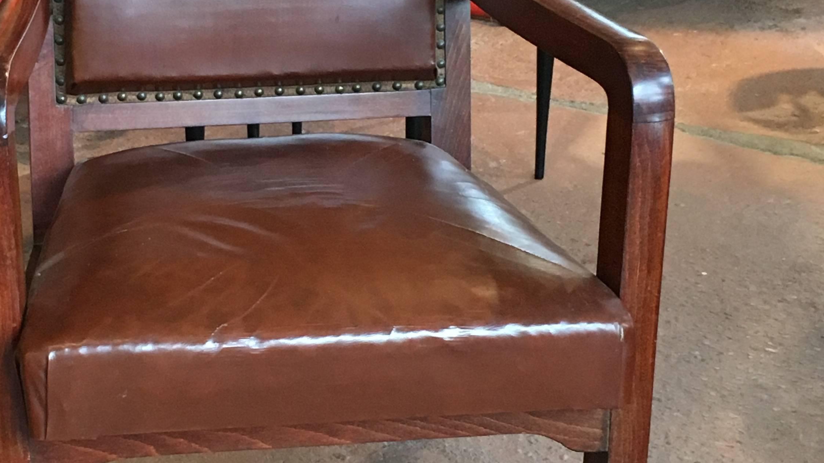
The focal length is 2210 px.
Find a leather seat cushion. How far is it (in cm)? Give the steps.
Pixel: (303, 295)
Endpoints: (31, 291), (619, 304)
Size in pixels = sqrt((619 - 31)^2 + (304 - 291)^2) = 588 px
Physical size ≈ 57.2 cm
Depth = focal length * physical size / size in pixels = 2210 * 57.2 / 588 = 215.0 cm
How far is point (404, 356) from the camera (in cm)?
212.4
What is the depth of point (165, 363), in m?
2.109
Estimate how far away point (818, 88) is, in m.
3.706
